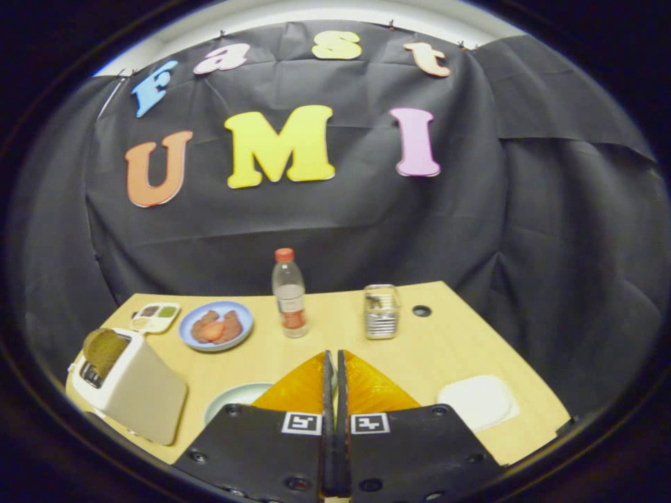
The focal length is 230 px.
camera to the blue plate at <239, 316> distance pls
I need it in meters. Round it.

about 0.54 m

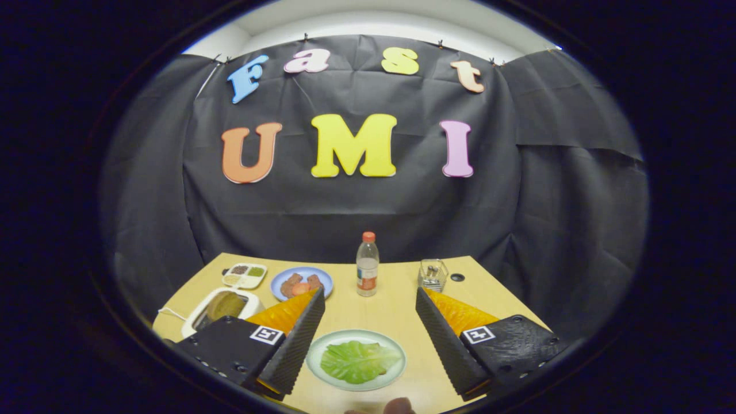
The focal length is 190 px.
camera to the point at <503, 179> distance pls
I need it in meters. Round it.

about 0.79 m

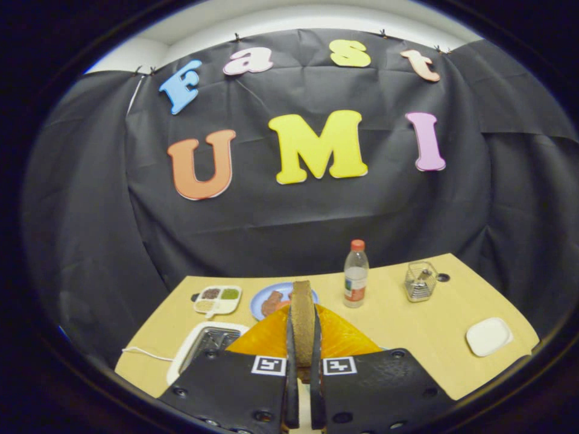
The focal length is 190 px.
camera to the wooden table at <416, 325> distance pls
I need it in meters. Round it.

about 0.33 m

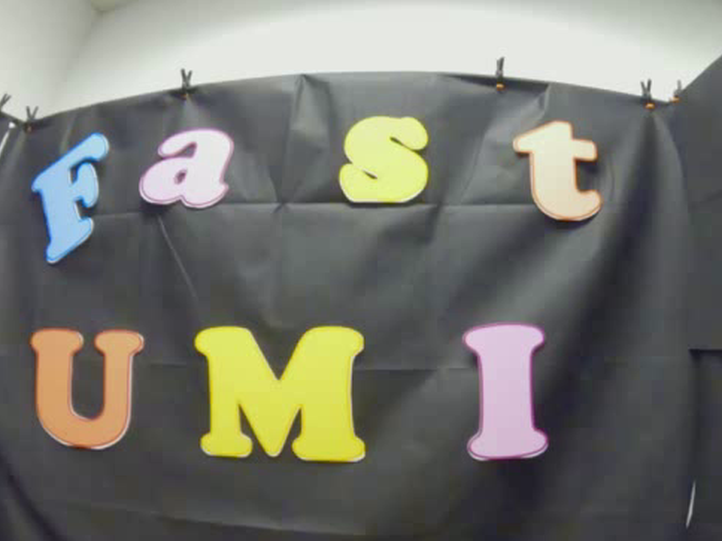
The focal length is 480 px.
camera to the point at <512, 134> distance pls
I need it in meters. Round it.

about 1.04 m

